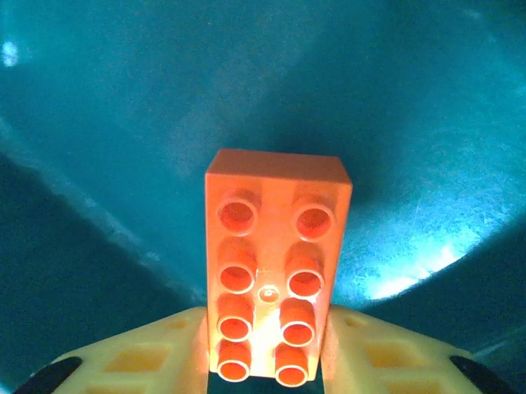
Question: What horizontal-and-vertical displacement aligns the gripper with the orange lego at 278,205? Reply in plain English.
Answer: Aiming the tool tip at the orange lego at 278,205 without moving forward requires 0.3cm right and 4.0cm up.

Question: How far is the orange lego at 278,205 from where the picture was taken? Reply in plain English.
Answer: The orange lego at 278,205 appears at a camera distance of 7.1cm.

